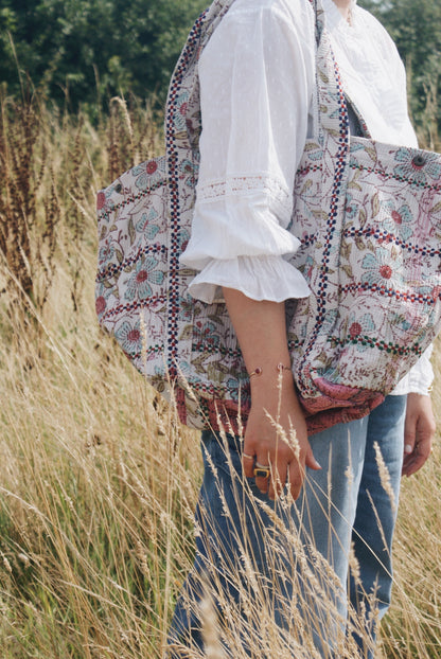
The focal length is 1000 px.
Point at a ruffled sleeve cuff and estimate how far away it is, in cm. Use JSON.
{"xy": [249, 280], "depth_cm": 134.8}
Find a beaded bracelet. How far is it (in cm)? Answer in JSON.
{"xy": [277, 369], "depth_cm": 135.9}
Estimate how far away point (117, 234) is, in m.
1.562
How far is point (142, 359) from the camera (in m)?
1.454
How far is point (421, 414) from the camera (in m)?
1.746
